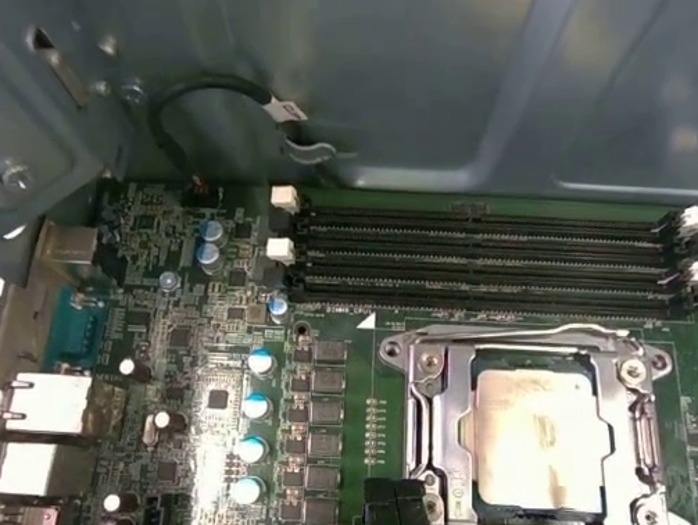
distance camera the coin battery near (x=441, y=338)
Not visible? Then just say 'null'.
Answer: null
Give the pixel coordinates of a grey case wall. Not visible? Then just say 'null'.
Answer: (x=333, y=49)
